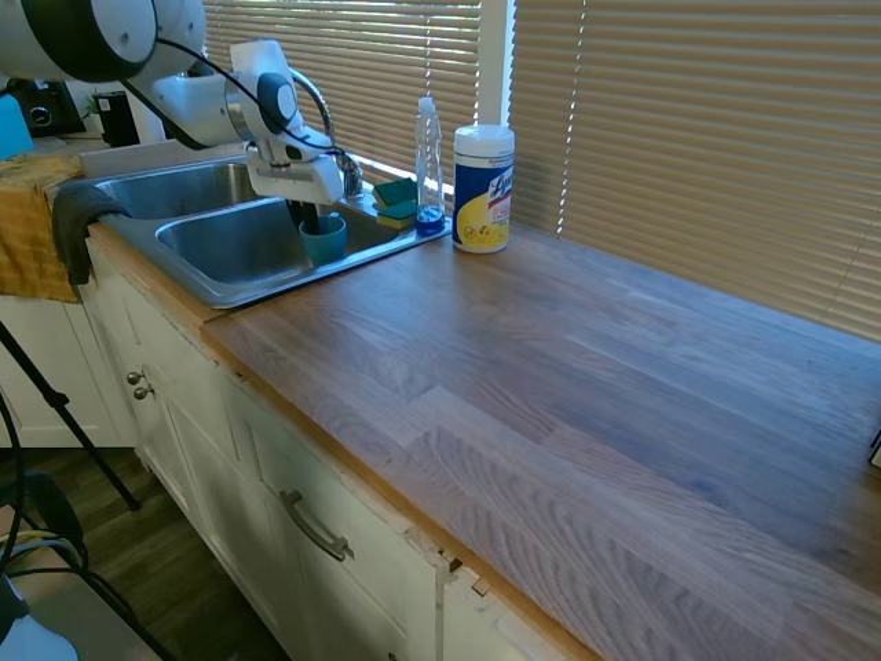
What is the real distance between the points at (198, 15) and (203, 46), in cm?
3.3
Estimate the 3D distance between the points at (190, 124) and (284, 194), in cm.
21.5
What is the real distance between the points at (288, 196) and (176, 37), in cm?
41.5
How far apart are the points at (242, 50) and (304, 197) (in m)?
0.237
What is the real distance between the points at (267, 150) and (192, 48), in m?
0.312
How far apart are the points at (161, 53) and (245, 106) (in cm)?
20.4
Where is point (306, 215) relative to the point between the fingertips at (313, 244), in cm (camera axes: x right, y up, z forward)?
0.0, 4.3, -5.5
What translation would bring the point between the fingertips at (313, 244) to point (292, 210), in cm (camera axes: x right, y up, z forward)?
-2.8, 5.6, -4.1
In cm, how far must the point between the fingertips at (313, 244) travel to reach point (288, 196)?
10.5
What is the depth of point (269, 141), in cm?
87.4
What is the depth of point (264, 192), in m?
0.991
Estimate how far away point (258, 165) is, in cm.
96.1
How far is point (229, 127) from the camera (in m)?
0.776
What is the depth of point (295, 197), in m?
0.952
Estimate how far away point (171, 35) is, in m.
0.542
